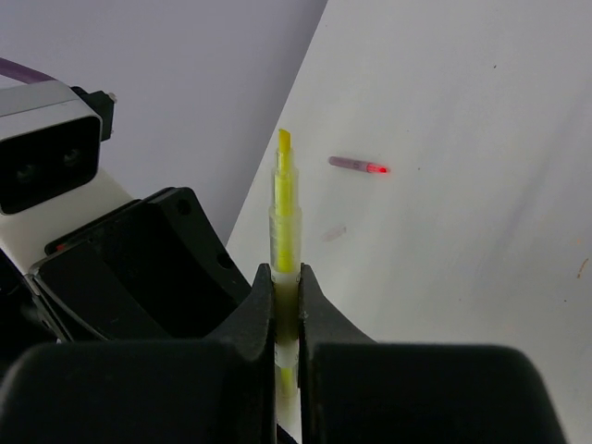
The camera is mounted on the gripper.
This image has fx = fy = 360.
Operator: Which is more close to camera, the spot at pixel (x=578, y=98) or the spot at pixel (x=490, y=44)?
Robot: The spot at pixel (x=578, y=98)
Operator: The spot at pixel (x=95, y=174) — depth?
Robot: About 170 millimeters
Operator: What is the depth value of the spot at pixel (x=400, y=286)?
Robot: About 330 millimeters
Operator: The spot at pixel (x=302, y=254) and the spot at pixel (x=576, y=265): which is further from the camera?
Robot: The spot at pixel (x=302, y=254)
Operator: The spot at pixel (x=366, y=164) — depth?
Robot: About 405 millimeters
